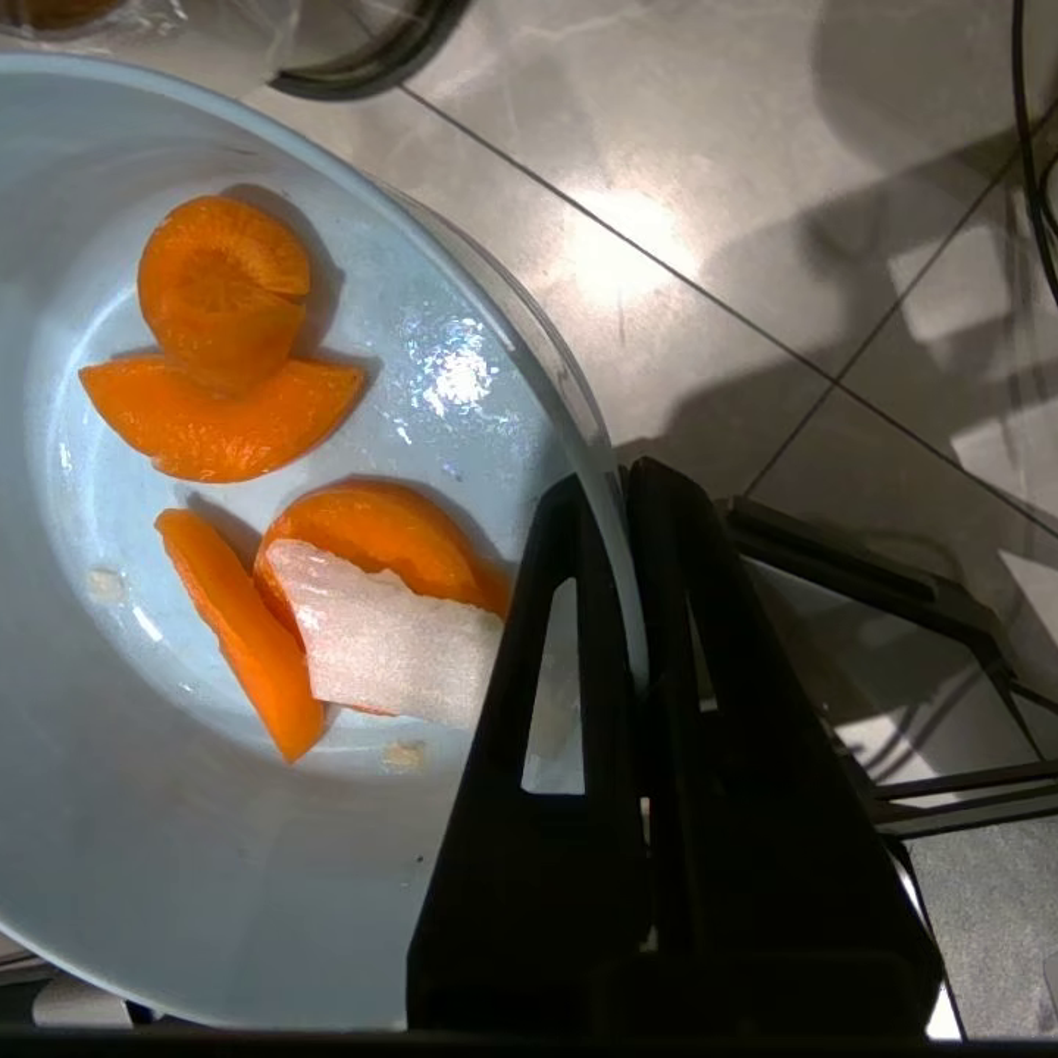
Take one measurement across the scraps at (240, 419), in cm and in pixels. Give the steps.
True span ≈ 3.4 cm
Edges: (101, 417), (343, 421)
Span in pixels = √((343 - 101)² + (421 - 417)²) = 242 px
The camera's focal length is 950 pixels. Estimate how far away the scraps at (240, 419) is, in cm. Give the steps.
Depth = focal length × true span / span in pixels = 950 × 3.4 / 242 = 13.3 cm
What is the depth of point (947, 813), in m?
0.391
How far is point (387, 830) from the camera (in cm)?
14.3
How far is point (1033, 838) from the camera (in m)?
0.375
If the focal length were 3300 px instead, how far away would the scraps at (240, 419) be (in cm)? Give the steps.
Depth = focal length × true span / span in pixels = 3300 × 3.4 / 242 = 46.4 cm
